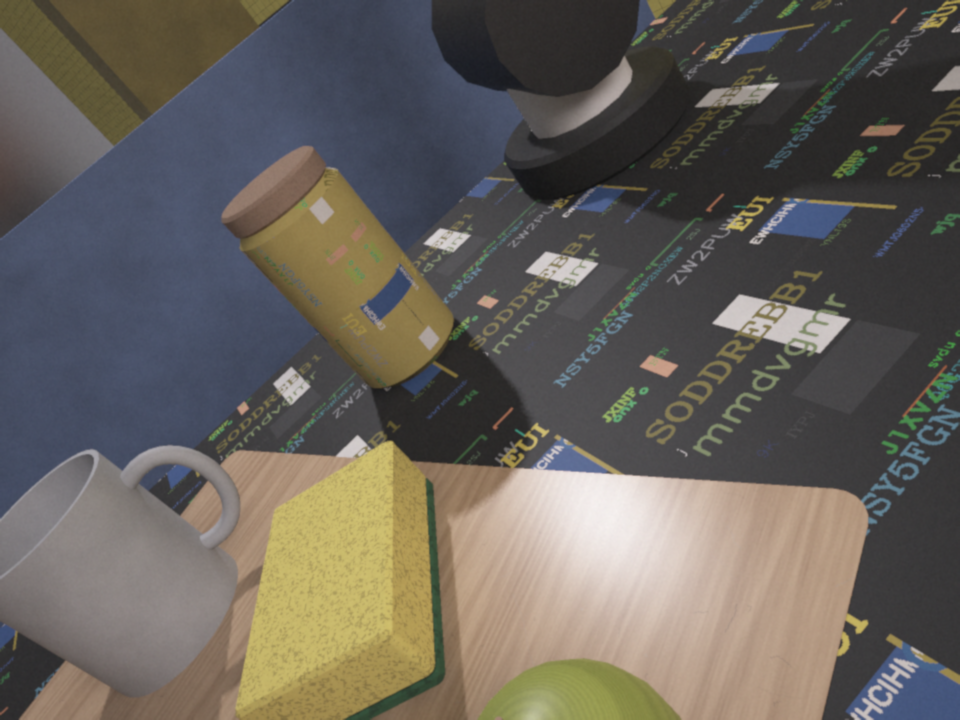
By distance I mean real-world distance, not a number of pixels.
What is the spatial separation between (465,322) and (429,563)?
0.20m

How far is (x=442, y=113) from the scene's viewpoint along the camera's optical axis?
0.85m

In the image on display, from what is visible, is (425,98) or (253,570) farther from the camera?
(425,98)

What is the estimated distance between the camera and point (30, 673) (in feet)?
1.60

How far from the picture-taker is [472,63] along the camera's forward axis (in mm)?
512

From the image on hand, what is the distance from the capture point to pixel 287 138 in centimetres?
77.9

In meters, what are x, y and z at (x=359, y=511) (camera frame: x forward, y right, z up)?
(0.332, -0.053, -0.067)

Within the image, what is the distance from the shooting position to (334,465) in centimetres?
45.1

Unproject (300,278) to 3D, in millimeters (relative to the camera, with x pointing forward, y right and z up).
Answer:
(425, -101, 46)

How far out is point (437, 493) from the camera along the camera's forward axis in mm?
372

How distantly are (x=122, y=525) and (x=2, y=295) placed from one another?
44.3 cm

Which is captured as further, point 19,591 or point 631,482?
point 19,591

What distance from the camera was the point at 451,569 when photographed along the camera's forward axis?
1.073 feet

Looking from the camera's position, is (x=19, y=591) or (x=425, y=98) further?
(x=425, y=98)

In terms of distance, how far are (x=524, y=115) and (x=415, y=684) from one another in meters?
0.39

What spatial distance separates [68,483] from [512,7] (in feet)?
1.23

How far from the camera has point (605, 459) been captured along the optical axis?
32.1cm
